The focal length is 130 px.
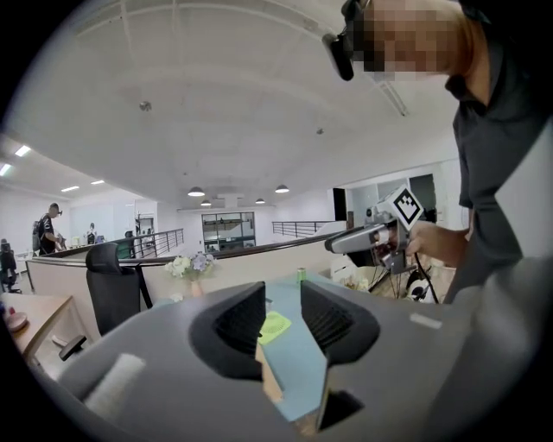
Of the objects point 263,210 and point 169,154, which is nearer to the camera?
point 169,154

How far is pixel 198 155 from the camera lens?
10.852 ft

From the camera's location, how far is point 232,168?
14.698 feet

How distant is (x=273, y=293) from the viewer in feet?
2.579

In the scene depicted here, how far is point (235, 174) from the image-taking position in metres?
4.977

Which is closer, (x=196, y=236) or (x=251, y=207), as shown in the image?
(x=196, y=236)

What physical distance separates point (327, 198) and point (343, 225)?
1580 millimetres

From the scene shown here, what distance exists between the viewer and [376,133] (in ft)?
8.141

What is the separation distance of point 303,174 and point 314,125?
2196 mm

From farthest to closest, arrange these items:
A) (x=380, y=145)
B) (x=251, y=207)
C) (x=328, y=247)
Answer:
(x=251, y=207), (x=380, y=145), (x=328, y=247)

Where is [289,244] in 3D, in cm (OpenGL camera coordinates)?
(9.5, -21.3, -107.9)

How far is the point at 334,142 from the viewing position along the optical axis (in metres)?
3.509

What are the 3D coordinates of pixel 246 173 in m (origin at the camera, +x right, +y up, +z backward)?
(-1.292, 1.854, -5.045)

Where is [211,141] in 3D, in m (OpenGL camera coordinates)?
(-1.754, 2.049, -2.877)

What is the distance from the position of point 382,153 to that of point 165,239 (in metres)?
7.497

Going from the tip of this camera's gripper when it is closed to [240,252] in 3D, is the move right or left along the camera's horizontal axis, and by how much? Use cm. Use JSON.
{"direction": "left", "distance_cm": 27.9}

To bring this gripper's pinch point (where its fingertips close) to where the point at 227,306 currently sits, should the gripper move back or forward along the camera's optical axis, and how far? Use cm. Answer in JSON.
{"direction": "back", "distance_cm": 4.8}

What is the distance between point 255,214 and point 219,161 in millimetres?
4037

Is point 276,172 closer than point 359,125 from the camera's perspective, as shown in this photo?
No

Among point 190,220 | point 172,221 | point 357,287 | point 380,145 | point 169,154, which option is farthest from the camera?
point 190,220

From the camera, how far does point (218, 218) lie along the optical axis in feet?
22.182

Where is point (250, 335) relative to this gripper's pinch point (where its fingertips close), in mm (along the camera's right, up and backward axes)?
(-28, -29, 37)

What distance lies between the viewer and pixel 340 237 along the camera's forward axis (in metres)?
0.226

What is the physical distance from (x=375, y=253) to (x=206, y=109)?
3259 millimetres

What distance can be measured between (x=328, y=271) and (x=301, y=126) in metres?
3.276

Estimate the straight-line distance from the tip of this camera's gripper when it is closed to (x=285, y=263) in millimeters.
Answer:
968

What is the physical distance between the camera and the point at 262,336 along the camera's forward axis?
1.346 feet
